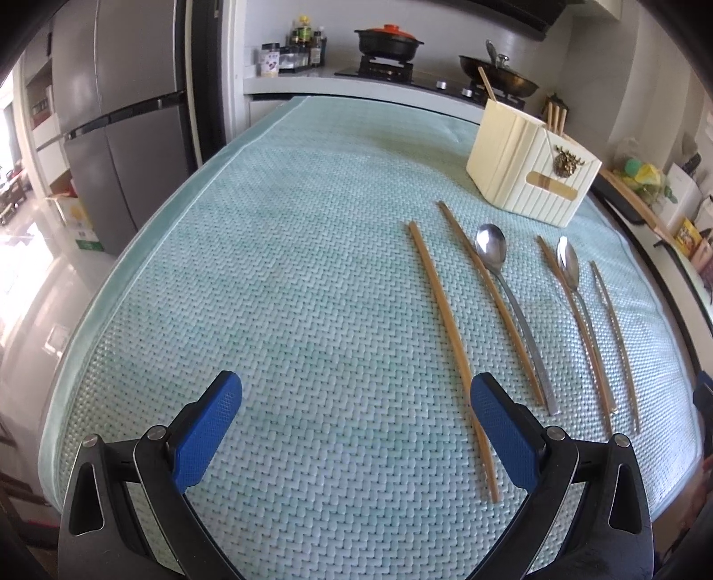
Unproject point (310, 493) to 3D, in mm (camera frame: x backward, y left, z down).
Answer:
(-107, 21, 96)

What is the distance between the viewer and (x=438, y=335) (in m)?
0.177

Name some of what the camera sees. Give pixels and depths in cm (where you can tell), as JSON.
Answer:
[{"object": "chopsticks", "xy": [453, 337], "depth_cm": 17.0}, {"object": "grey fridge", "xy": [116, 112]}]

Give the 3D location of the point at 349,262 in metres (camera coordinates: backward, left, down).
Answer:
(-0.210, 0.004, -0.025)

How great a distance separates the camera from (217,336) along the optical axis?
0.157 m

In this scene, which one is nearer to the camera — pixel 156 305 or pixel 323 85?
pixel 156 305

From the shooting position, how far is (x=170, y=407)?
12.2 centimetres

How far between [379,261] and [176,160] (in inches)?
34.19

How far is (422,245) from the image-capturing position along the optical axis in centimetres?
22.7

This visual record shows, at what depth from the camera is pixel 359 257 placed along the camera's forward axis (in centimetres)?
21.6

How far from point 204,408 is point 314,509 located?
0.076 m

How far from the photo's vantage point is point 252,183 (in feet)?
0.907

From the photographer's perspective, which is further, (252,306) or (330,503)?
(252,306)

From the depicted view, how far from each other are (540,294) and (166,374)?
0.992ft

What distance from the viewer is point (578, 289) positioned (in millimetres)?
233

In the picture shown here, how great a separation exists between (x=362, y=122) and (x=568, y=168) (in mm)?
375

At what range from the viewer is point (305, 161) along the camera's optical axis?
0.317m

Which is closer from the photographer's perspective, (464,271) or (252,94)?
(464,271)
